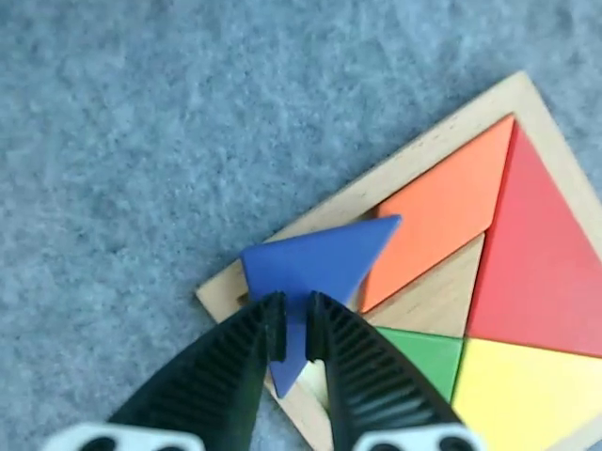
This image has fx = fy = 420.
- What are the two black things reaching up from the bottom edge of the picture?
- They are the fingers of a gripper.
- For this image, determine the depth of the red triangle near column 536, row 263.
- 0.132 m
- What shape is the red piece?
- The red piece is a triangle.
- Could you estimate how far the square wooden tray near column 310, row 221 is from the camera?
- 0.128 m
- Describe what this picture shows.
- A black gripper holds a blue piece over a wooden frame with colourful puzzle pieces in it, resting on a mottled blue-grey surface.
